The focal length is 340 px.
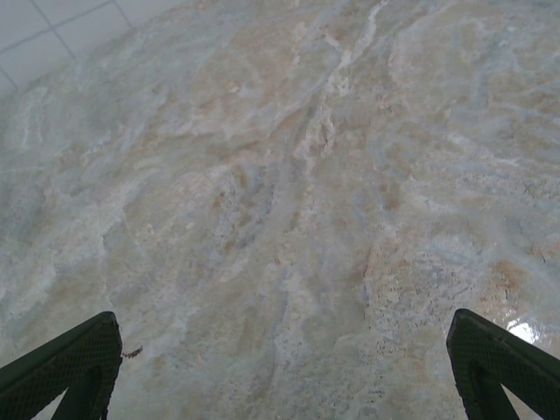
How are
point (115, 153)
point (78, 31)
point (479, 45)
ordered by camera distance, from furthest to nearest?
1. point (78, 31)
2. point (115, 153)
3. point (479, 45)

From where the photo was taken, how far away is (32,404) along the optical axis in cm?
6.4

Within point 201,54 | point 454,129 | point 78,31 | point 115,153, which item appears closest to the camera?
point 454,129

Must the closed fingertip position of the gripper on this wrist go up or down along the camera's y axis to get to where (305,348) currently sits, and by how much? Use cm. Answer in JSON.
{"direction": "down", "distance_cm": 2.5}

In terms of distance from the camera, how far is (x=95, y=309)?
18.8 centimetres

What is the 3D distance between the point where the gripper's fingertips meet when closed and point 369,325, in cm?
6.3

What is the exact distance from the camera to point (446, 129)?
189mm

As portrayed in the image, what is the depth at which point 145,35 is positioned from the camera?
0.370 m

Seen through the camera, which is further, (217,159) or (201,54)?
(201,54)

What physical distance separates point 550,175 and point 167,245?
0.653 feet

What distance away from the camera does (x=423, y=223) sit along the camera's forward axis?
16.3cm

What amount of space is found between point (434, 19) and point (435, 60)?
4.8 cm

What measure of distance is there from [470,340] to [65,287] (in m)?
0.212

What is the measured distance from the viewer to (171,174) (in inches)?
9.14

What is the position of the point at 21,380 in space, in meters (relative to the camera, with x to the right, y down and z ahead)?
(-0.047, 0.030, 0.062)

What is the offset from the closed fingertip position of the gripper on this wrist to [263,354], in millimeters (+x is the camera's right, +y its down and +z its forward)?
(-8, 29, 54)

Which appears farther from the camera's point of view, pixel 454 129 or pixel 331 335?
pixel 454 129

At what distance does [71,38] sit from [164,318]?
1.202 feet

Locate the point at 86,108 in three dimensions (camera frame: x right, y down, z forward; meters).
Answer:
(-0.180, -0.098, 0.317)

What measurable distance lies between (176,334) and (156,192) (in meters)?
0.099

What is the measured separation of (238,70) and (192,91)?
0.042 m

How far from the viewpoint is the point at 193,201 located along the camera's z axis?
0.696 feet

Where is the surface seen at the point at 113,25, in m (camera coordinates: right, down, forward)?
(-0.188, -0.213, 0.385)

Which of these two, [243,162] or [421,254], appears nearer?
[421,254]

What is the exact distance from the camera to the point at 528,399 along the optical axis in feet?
0.215

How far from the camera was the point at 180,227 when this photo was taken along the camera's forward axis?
20.4 centimetres

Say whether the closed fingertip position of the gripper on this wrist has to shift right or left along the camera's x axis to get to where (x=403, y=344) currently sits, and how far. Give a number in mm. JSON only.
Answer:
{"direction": "right", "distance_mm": 49}
